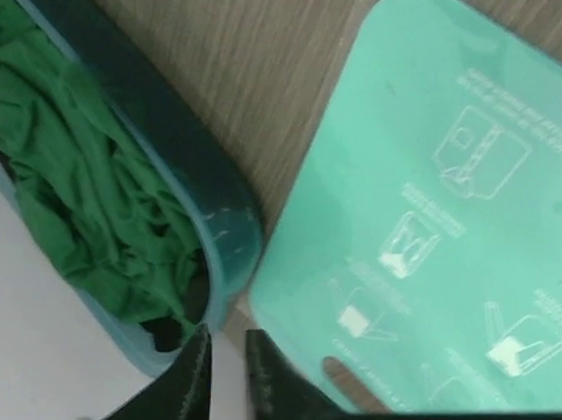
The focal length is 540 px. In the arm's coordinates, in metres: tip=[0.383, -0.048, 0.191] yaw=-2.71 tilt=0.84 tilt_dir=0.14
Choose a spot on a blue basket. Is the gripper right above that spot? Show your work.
Blue basket: pixel (212, 190)
Spot straight below the gripper: (508, 150)
Offset right in the picture ≈ -0.155 m
Offset up in the picture ≈ -0.069 m
Picture right, in the arm's axes = (cos(yaw), sin(yaw)) = (cos(-2.71), sin(-2.71)) = (-0.908, -0.418)
Picture up, in the arm's axes = (-sin(yaw), cos(yaw)) = (0.418, -0.908)
Move = offset right * picture right + offset up * picture up = -0.155 * (-0.908, -0.418) + (-0.069) * (0.418, -0.908) = (0.112, 0.127) m
New position = tip + move = (0.383, -0.048) + (0.112, 0.127) = (0.495, 0.079) m
Length of the move = sqrt(0.112^2 + 0.127^2) = 0.169 m
Lined up (within 0.02 m)? 0.169 >= 0.02, so no
